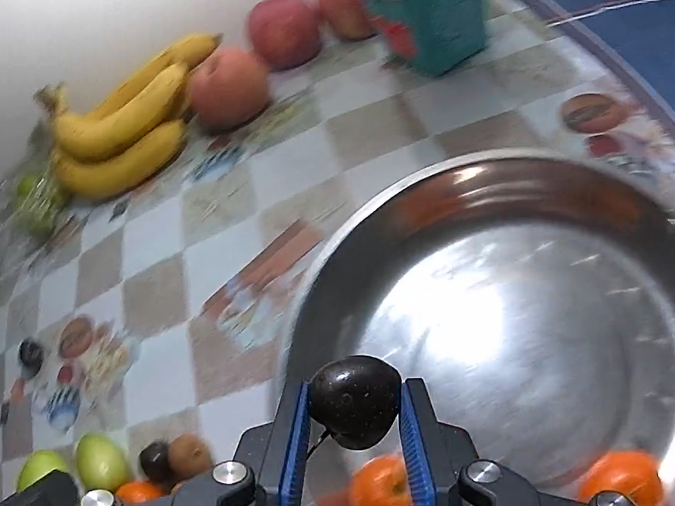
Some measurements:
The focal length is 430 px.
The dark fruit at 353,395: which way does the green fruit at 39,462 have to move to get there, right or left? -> Right.
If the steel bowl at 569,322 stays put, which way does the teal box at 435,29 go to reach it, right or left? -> Right.
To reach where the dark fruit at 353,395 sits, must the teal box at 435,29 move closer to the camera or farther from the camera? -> Closer.
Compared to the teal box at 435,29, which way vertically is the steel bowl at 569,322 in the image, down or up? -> Down.
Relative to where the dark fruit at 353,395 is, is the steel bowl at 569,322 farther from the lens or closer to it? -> Farther.
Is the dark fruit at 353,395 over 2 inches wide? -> No.
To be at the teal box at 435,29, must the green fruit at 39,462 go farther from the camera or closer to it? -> Farther.
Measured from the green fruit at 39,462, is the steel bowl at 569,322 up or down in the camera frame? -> Up.
